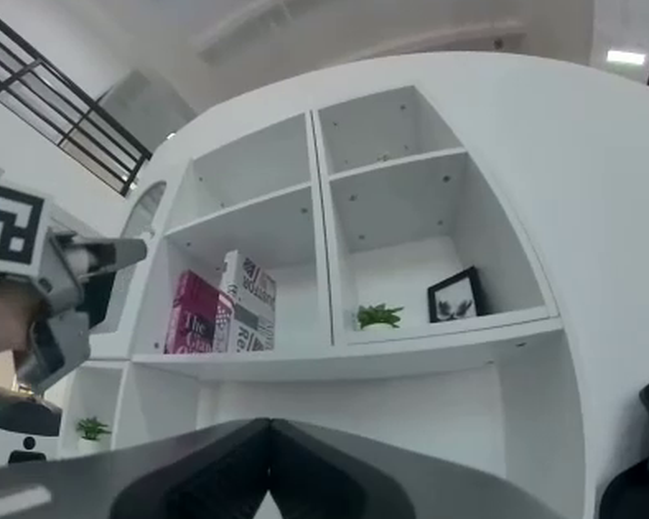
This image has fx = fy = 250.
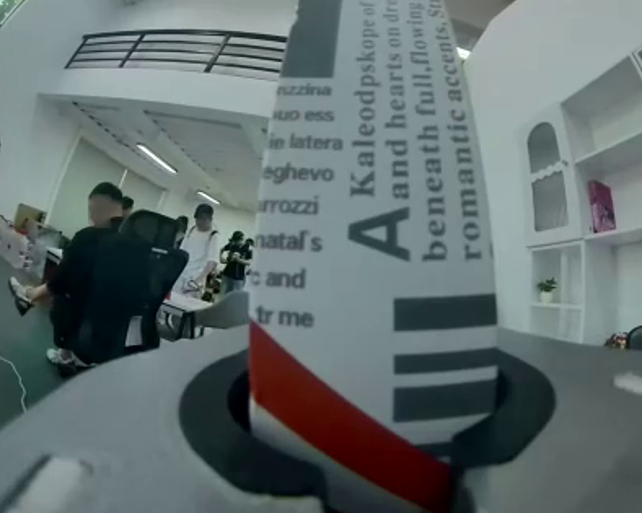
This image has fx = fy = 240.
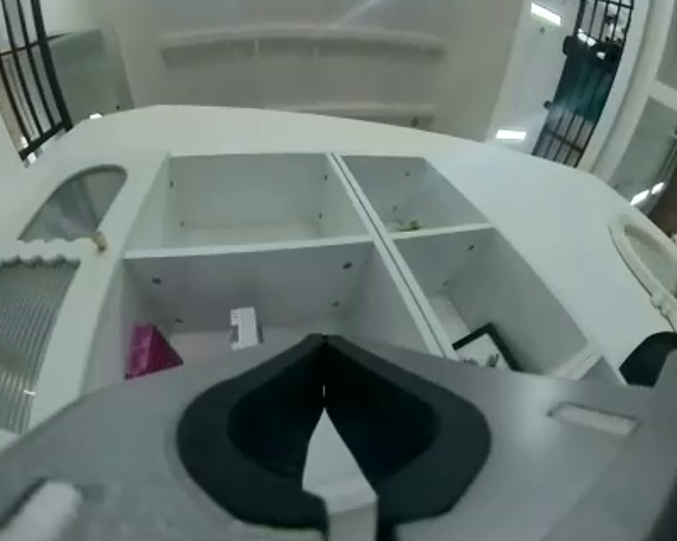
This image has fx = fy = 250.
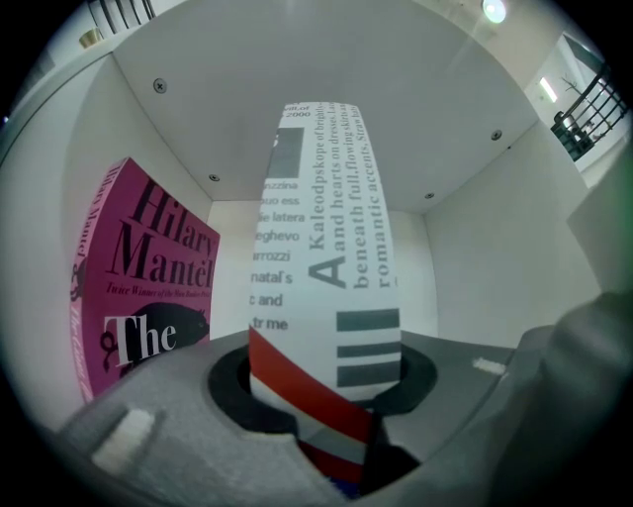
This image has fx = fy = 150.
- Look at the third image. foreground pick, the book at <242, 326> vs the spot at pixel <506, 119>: the book at <242, 326>
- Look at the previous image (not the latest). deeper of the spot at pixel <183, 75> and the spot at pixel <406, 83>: the spot at pixel <406, 83>
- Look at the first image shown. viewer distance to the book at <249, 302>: 20.6 inches
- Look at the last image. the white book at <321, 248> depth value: 2.6 inches
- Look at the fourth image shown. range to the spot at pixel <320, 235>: 2.6 inches
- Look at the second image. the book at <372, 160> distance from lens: 2.4 inches
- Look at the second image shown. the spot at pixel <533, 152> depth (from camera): 32.6 inches
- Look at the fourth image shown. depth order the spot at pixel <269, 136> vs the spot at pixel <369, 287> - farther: the spot at pixel <269, 136>
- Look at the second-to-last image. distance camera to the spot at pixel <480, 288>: 22.1 inches
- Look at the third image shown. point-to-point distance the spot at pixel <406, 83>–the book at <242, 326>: 183.5 inches
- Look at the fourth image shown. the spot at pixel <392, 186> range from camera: 7.3 inches
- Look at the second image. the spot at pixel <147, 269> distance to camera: 45.3 inches
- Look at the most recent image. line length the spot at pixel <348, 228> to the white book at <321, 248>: 0.6 inches
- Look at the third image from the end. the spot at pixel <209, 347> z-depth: 3.5 inches
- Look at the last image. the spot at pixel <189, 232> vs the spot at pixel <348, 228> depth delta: 2.7 inches
